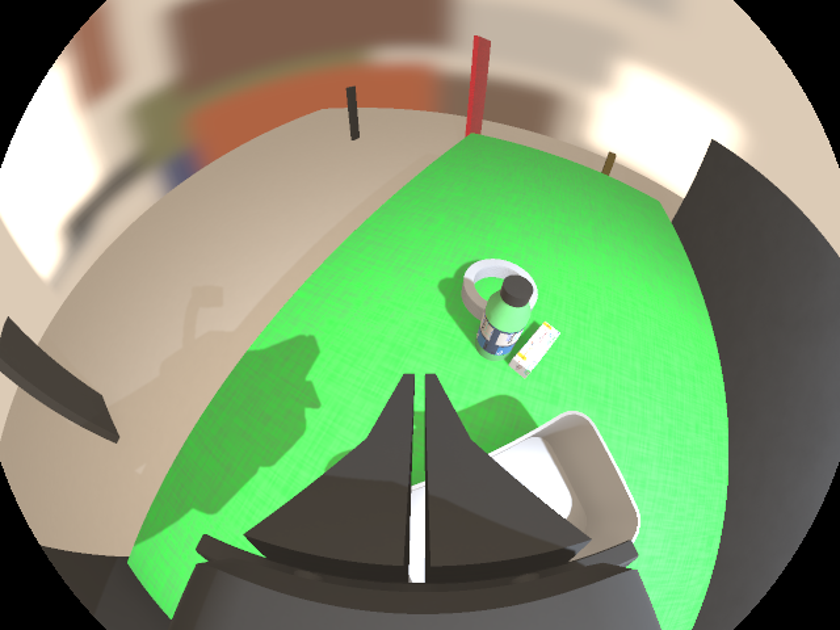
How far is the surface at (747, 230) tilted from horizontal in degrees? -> approx. 90 degrees
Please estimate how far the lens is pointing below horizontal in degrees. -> approx. 53 degrees
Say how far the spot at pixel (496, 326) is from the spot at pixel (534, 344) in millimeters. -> approx. 76 millimetres
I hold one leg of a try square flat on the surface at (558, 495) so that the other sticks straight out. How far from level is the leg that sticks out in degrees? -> approx. 90 degrees
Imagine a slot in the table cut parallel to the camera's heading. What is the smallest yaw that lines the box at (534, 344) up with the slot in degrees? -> approx. 45 degrees
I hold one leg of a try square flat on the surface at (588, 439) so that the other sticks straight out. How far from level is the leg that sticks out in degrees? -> approx. 0 degrees
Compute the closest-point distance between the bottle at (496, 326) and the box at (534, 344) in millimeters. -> approx. 8 millimetres
